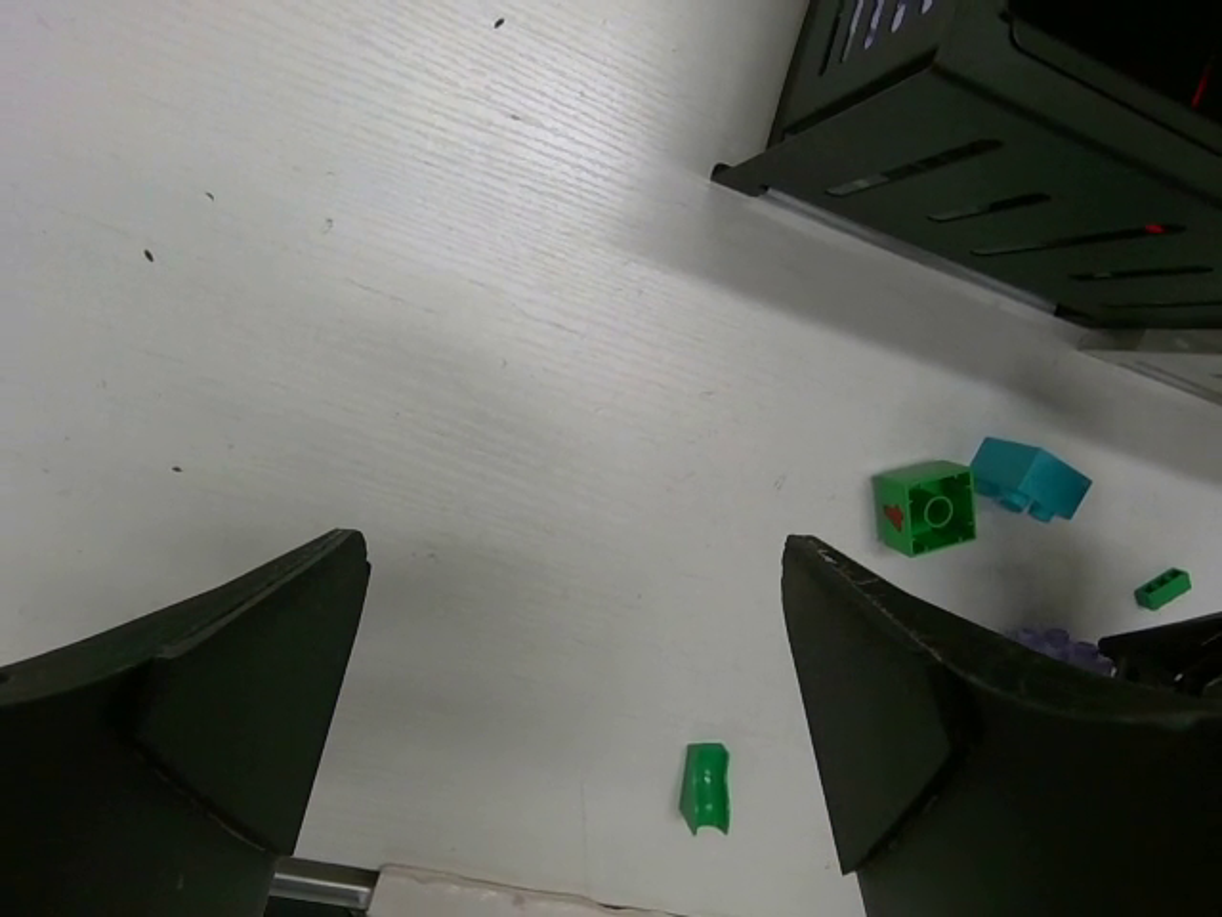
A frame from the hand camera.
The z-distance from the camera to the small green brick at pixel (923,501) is 12.0 in.
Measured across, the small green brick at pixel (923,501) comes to 1.5 in.
